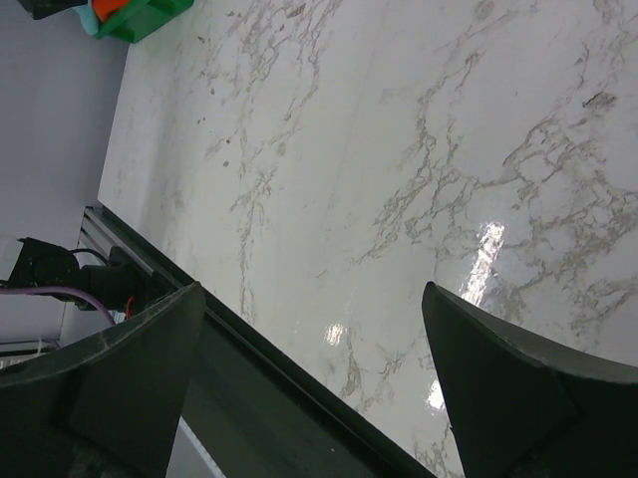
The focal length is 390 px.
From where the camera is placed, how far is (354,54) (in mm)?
312

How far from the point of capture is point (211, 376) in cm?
40.3

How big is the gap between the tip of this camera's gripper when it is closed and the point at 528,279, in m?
0.13

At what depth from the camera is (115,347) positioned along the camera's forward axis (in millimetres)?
87

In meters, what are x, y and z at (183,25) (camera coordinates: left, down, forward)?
(0.187, -0.301, 0.542)

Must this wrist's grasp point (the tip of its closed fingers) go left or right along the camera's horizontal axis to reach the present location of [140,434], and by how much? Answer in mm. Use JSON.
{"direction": "left", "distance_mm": 42}

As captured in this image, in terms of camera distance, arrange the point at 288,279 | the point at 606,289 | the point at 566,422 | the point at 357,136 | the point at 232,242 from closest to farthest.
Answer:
the point at 566,422
the point at 606,289
the point at 357,136
the point at 288,279
the point at 232,242

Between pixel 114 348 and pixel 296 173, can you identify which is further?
pixel 296 173

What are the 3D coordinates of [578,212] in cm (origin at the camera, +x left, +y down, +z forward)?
(-13.2, -1.4, 19.5)

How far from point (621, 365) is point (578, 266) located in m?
0.14

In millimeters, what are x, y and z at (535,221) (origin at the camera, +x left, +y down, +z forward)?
(-118, -10, 208)

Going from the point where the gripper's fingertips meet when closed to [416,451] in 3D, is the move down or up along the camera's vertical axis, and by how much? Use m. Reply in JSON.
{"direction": "down", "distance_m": 0.113}

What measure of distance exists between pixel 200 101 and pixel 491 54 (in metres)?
0.36

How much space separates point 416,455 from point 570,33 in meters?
0.26

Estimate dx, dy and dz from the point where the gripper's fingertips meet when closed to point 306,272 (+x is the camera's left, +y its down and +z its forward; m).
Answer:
(0.007, 0.006, 0.178)

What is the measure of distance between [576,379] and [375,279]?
21.5cm

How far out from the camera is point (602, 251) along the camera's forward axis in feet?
0.61

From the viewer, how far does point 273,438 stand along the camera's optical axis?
33.0 centimetres

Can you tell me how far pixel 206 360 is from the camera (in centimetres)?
41.3

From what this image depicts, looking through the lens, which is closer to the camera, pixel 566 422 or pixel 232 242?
pixel 566 422

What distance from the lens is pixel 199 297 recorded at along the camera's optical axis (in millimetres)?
145

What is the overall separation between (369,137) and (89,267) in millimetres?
423

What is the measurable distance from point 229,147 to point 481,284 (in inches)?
12.02

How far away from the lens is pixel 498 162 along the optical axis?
0.23 meters

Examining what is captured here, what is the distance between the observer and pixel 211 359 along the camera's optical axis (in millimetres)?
407

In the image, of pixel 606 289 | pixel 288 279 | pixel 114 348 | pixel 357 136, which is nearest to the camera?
pixel 114 348

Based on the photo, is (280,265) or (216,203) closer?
(280,265)
